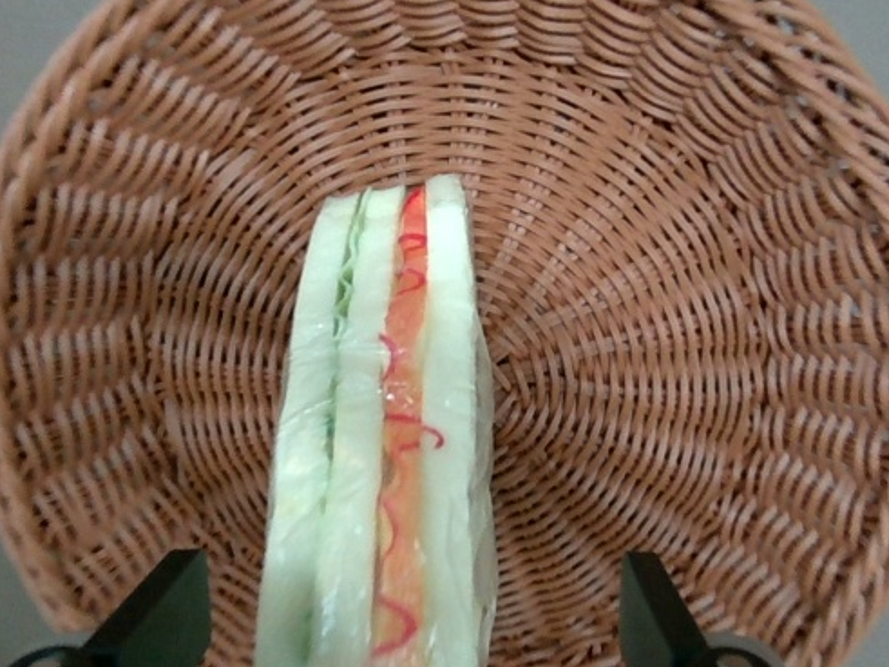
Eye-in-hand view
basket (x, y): (703, 256)
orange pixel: No orange in this image.
